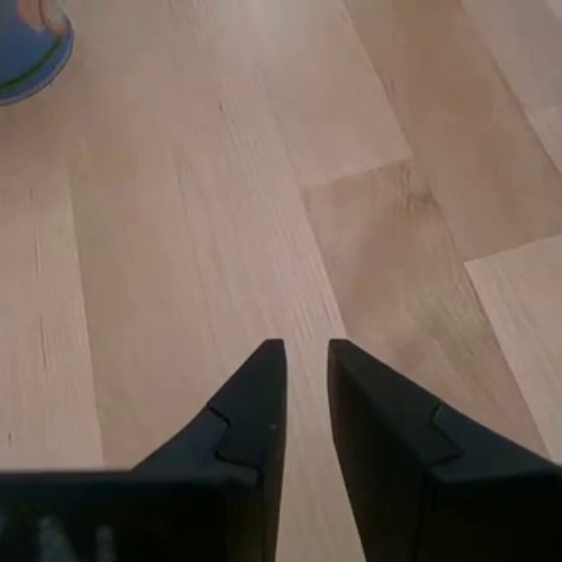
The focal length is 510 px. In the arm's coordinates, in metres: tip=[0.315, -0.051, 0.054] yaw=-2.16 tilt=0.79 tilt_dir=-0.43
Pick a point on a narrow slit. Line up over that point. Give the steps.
Narrow slit: at (305, 389)
Where the gripper would land: (329, 416)
Error right in the image ≈ -0.007 m
Error up in the image ≈ 0.009 m
Image right, in the arm's axes = (cos(yaw), sin(yaw)) = (cos(-2.16), sin(-2.16)) = (-0.556, -0.831)
Image up, in the arm's axes = (-sin(yaw), cos(yaw)) = (0.831, -0.556)
Move = error right · image right + error up · image up = -0.007 · (-0.556, -0.831) + 0.009 · (0.831, -0.556) = (0.011, 0.001) m
Target = tip + move = (0.315, -0.051) + (0.011, 0.001) = (0.326, -0.050) m
Distance to move = √(0.011² + 0.001²) = 0.011 m
Already lined up (within 0.02 m)? 0.011 < 0.02, so yes
